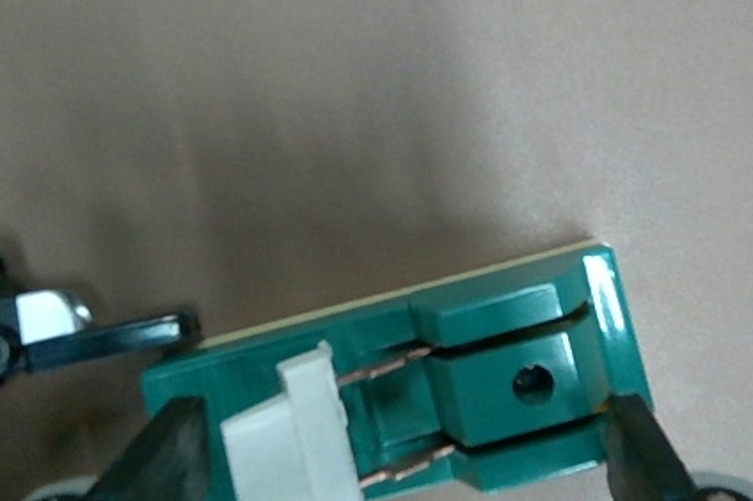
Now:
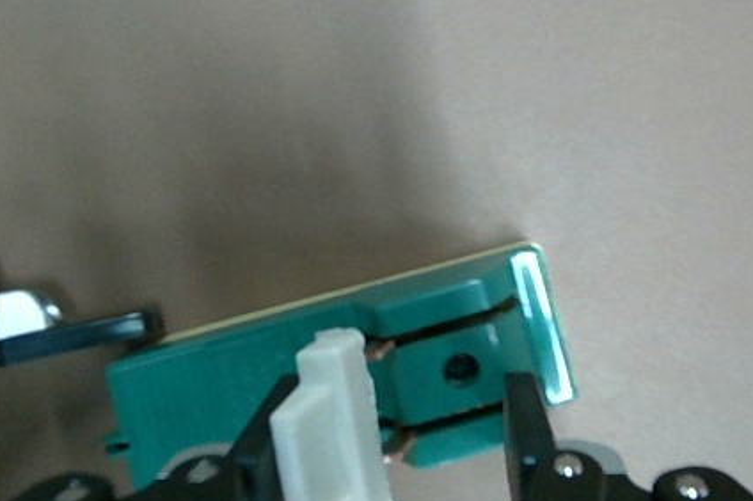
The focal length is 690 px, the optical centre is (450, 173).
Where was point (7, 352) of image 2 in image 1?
[34, 358]
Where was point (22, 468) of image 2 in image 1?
[51, 479]
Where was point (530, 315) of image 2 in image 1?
[604, 323]
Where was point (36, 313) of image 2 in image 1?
[65, 315]
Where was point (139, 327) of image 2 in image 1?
[174, 331]
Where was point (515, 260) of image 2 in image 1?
[588, 262]
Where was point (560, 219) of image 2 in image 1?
[630, 216]
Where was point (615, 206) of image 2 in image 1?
[691, 202]
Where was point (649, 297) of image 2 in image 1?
[728, 302]
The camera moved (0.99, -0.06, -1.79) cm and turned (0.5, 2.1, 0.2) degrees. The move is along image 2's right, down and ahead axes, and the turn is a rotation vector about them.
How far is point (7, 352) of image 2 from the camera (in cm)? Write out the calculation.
Match in image 1: (34, 358)
Lens distortion: small
Corrected for the turn = (34, 358) rotated by (-0.5, -2.1, -0.2) degrees = (-2, 370)
Parallax in y = 370 - 352 = 18 px
Pixels from centre = 370 - 173 = 197 px
Depth = (focal length · move down - pixels from centre · move ahead) / parallax = (690 · (-0.06) - 197 · (-1.79)) / 18 = (-41.4 - (-352.63)) / 18 = 311.23 / 18 = 17.3 cm
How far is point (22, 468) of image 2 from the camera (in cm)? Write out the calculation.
Match in image 1: (51, 479)
Lens distortion: small
Corrected for the turn = (51, 479) rotated by (-0.5, -2.1, -0.2) degrees = (16, 495)
Parallax in y = 495 - 468 = 27 px
Pixels from centre = 495 - 173 = 322 px
Depth = (focal length · move down - pixels from centre · move ahead) / parallax = (690 · (-0.06) - 322 · (-1.79)) / 27 = (-41.4 - (-576.38)) / 27 = 534.98 / 27 = 19.8 cm
